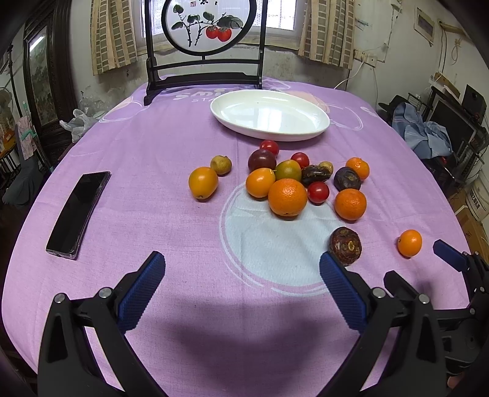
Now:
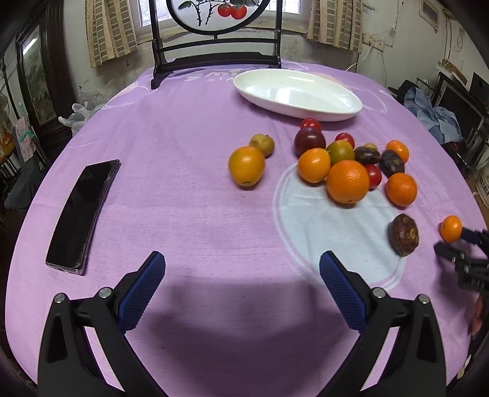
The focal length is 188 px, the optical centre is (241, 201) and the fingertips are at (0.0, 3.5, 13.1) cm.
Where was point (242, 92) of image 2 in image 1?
[215, 115]
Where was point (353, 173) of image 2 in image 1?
[287, 190]
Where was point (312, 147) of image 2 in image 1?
[260, 167]
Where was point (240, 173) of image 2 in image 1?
[195, 189]
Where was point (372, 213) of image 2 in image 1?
[315, 225]
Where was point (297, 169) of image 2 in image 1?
[245, 185]
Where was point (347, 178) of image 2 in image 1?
[281, 194]
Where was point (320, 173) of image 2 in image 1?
[264, 189]
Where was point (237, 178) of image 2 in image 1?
[193, 192]
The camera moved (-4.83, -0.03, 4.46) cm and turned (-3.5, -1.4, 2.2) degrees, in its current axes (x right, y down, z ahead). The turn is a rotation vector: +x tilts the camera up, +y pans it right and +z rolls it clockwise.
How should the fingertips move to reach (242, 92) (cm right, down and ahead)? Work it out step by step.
In image 1: (215, 115)
Lens distortion: too large to triangulate
Estimated depth ≈ 26.4 cm
Right of the camera ≈ 0.2 cm
Down from the camera ≈ -17.4 cm
From the fingertips = (right, down, depth) - fingertips = (0.2, -17.4, 26.4) - (0.0, 3.5, 13.1) = (0.2, -20.9, 13.3) cm
Between the fingers? no
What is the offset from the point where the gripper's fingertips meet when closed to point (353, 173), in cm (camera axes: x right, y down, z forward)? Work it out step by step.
In image 1: (287, 190)
Lens distortion: too large to triangulate
Estimated depth ≈ 14.9 cm
Right of the camera ≈ 10.2 cm
Down from the camera ≈ -2.6 cm
From the fingertips = (right, down, depth) - fingertips = (10.2, -2.6, 14.9) - (0.0, 3.5, 13.1) = (10.2, -6.1, 1.8) cm
Between the fingers? no
